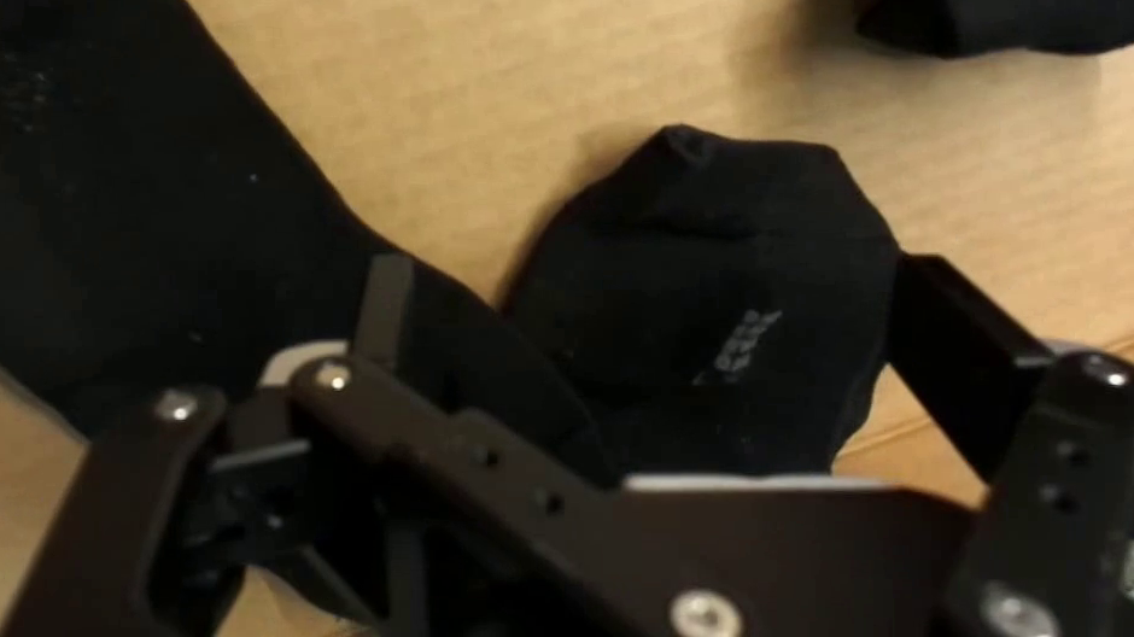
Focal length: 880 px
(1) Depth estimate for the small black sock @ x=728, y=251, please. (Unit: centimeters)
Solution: 19.6
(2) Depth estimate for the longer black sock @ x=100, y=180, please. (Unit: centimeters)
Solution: 17.7
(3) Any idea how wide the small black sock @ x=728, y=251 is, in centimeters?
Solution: 8.1
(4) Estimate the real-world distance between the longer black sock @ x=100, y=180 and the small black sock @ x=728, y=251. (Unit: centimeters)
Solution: 13.3
